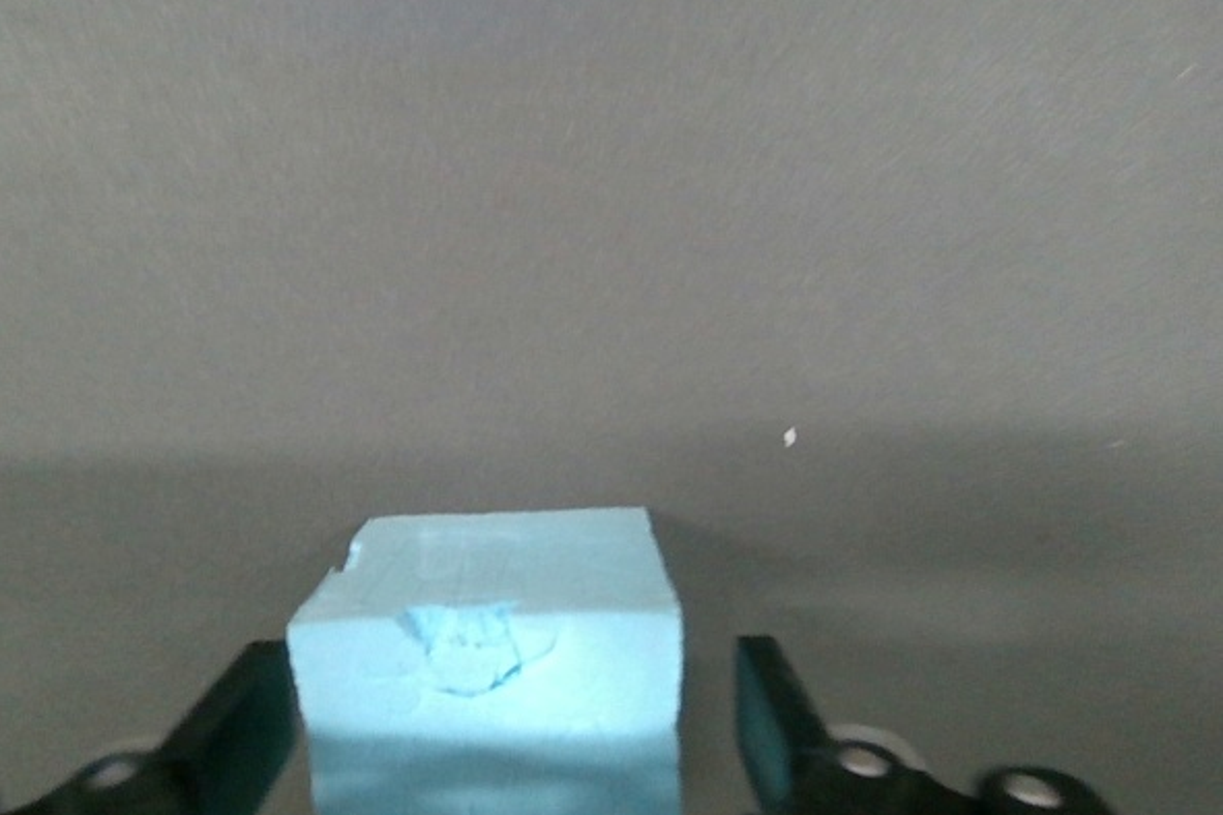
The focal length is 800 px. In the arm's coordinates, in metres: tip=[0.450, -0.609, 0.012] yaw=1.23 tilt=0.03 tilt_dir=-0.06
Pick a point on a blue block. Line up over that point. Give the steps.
Blue block: pixel (491, 662)
Where the gripper would land: (516, 694)
Offset right in the picture ≈ -0.001 m
Offset up in the picture ≈ 0.023 m
Picture right, in the arm's axes = (cos(yaw), sin(yaw)) = (cos(1.23), sin(1.23)) = (0.334, 0.942)
Picture up, in the arm's axes = (-sin(yaw), cos(yaw)) = (-0.942, 0.334)
Move = offset right × picture right + offset up × picture up = -0.001 × (0.334, 0.942) + 0.023 × (-0.942, 0.334) = (-0.022, 0.007) m
Goal = tip + move = (0.450, -0.609) + (-0.022, 0.007) = (0.428, -0.602) m
Length of the move = √((-0.022)² + 0.007²) = 0.023 m
Lined up to begin with (within 0.02 m)? 0.023 ≥ 0.02, so no
